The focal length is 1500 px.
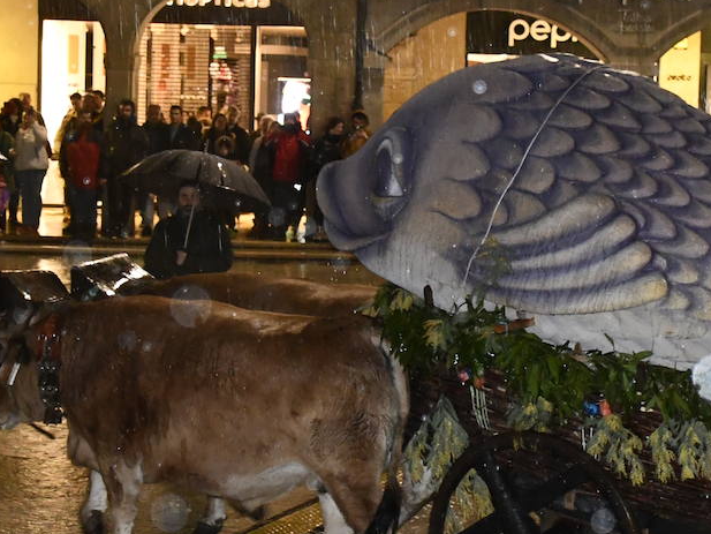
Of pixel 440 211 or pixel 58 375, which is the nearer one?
pixel 440 211

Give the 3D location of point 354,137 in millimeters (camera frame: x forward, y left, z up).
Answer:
(19816, 14, 1709)

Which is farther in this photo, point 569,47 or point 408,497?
point 569,47

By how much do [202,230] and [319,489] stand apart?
4153 millimetres

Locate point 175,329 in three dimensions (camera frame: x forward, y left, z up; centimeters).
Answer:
(618, 73, -25)

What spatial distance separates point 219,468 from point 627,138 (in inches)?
81.6

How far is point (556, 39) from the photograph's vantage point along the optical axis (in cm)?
2393

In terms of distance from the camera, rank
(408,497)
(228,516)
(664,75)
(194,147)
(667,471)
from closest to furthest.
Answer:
1. (667,471)
2. (408,497)
3. (228,516)
4. (194,147)
5. (664,75)

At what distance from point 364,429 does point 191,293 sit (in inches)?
71.5

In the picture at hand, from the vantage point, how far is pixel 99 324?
632 centimetres

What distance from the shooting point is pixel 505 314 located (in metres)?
5.32

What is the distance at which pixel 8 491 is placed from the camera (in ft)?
26.0

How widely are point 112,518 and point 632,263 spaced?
2.53 meters

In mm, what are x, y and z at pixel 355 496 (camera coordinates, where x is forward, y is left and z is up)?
(5840, -2, -881)

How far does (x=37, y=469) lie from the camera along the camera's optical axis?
27.5 ft

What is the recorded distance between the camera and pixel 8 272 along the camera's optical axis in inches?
285

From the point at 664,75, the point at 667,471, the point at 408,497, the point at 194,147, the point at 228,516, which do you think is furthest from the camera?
the point at 664,75

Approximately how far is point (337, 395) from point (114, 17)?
1769cm

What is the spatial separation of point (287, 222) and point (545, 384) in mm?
14449

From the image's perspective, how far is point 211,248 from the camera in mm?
10002

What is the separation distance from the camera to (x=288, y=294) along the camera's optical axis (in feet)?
24.1

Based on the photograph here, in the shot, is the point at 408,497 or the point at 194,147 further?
the point at 194,147

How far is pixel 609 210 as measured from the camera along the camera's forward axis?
5.17m
